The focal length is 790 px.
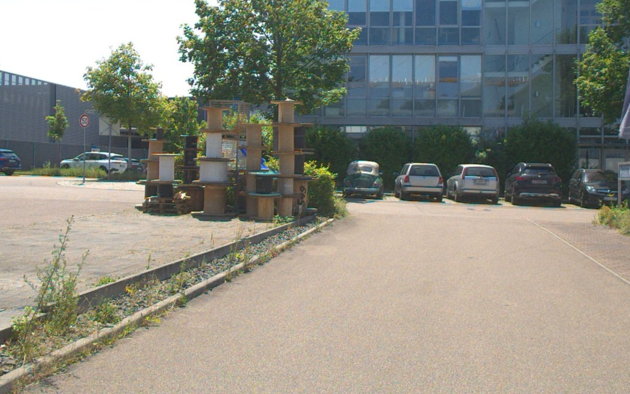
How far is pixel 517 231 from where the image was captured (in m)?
18.4

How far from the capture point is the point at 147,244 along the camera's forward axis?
1292 centimetres

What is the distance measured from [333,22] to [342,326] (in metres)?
27.5

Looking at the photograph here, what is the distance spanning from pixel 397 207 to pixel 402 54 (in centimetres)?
1653

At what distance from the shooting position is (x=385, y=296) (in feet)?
30.9

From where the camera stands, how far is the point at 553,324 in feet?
26.0

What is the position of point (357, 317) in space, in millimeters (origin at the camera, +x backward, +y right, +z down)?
(-8193, 440, 1180)

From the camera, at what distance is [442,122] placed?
4146 centimetres

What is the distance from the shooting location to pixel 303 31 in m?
30.9

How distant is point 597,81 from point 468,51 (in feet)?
30.0

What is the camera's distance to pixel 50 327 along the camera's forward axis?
621 cm

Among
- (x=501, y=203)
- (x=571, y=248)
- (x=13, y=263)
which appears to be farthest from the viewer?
(x=501, y=203)

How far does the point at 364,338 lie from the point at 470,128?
35.6m

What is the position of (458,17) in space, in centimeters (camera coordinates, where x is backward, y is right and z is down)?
(-4148, 759, -903)

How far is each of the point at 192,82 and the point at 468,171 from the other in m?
11.9

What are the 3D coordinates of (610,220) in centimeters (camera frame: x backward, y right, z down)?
(-2200, 812, 61)

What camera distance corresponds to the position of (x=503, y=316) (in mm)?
8233

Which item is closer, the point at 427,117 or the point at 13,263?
the point at 13,263

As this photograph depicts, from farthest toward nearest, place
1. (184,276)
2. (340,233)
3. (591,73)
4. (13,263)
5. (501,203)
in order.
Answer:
(591,73), (501,203), (340,233), (13,263), (184,276)

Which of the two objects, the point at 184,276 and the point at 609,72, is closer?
the point at 184,276

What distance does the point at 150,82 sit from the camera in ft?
137

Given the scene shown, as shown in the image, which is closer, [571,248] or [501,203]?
[571,248]

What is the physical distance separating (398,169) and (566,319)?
30164 millimetres
